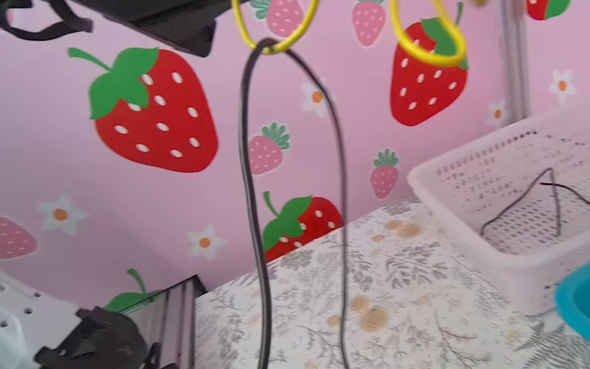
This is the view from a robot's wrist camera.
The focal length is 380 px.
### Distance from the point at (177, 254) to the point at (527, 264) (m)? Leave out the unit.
0.581

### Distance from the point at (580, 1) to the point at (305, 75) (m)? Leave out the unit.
0.461

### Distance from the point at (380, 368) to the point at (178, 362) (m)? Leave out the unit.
0.291

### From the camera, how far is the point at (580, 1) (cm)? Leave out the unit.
56.5

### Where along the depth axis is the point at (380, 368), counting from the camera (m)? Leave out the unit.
0.386

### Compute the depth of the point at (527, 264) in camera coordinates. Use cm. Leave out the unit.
28.8

